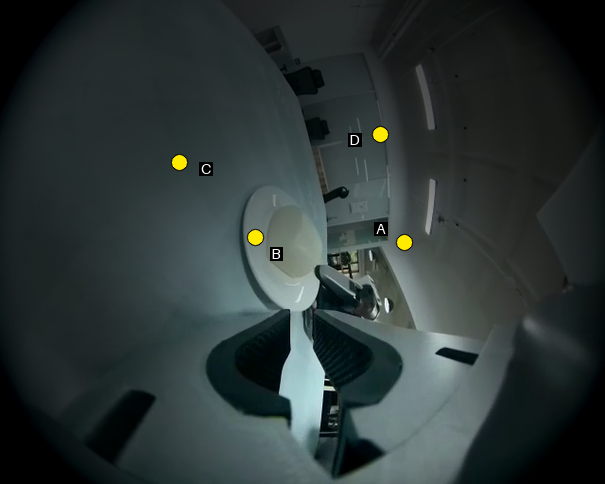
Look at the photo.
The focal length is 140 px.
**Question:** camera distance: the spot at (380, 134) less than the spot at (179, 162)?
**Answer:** nope

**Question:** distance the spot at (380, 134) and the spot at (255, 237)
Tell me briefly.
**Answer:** Best guess: 13.5 ft.

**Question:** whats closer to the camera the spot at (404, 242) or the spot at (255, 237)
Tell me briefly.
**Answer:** The spot at (255, 237) is closest.

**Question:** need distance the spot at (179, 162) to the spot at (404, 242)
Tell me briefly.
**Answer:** My estimate is 16.6 ft.

